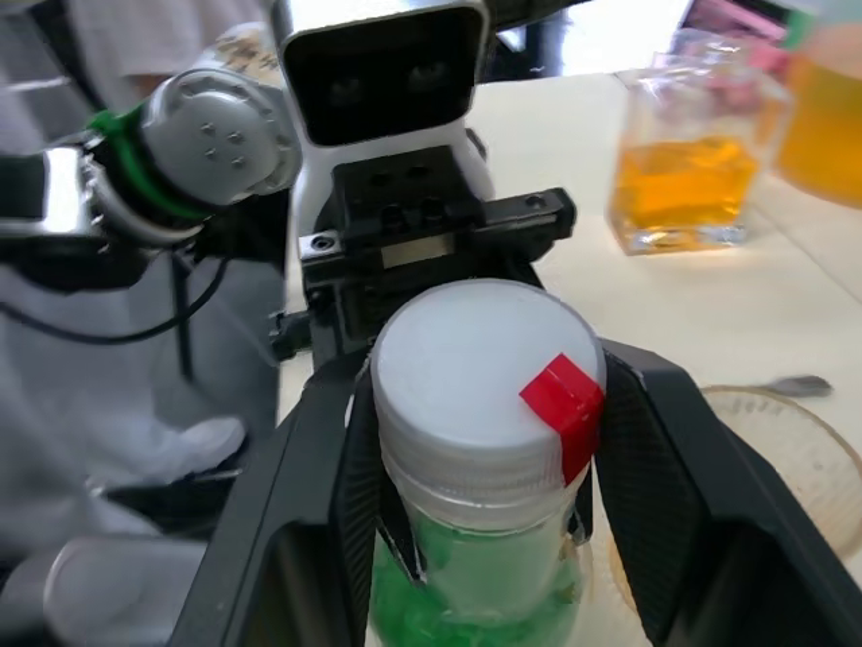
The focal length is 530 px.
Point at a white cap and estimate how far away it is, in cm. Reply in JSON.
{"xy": [472, 457], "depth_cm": 7.2}
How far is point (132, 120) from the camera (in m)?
0.224
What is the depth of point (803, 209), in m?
0.439
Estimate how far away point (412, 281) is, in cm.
13.4
